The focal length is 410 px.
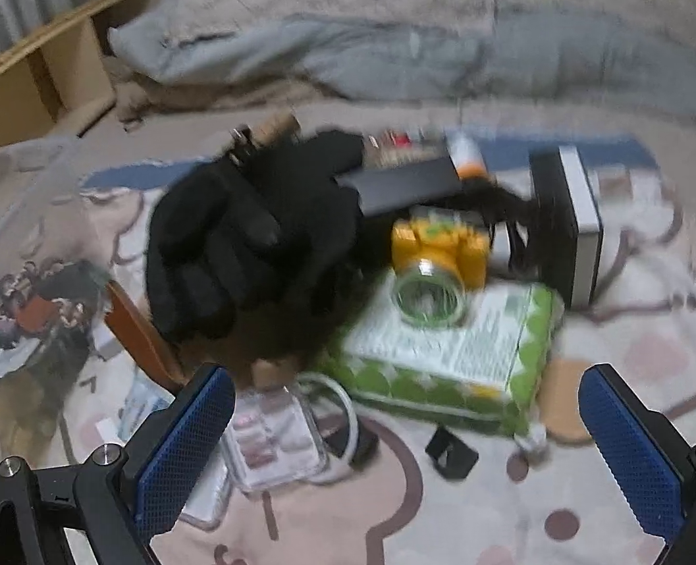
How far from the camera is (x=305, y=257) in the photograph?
0.264m

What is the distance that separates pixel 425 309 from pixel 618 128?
18.80 inches

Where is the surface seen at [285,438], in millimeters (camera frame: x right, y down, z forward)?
(-48, 115, 282)

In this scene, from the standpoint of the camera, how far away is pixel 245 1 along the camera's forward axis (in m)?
0.647

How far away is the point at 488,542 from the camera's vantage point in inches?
8.43

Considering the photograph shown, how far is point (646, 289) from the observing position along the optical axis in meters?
0.290

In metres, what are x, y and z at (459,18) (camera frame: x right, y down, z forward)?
(0.175, -0.445, 0.563)

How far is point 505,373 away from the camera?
0.238 metres

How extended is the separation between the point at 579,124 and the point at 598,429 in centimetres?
57.1

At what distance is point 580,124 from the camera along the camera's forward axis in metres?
0.507

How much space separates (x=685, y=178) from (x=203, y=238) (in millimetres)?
569

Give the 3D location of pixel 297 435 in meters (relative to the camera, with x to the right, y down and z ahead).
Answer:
(-0.039, 0.111, 0.281)

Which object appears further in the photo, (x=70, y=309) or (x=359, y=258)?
(x=70, y=309)

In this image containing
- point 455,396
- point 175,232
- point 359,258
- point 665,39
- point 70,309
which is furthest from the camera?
point 665,39

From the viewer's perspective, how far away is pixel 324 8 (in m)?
0.605

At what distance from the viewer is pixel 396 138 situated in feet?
1.487

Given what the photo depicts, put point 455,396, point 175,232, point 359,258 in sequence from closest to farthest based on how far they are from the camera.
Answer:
1. point 455,396
2. point 175,232
3. point 359,258

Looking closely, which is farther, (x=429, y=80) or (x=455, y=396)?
(x=429, y=80)

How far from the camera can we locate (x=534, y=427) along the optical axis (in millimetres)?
229

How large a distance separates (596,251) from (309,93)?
1.970 ft

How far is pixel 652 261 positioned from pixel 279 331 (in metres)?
0.332

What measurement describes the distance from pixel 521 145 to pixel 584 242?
0.890 ft

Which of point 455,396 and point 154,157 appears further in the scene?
point 154,157
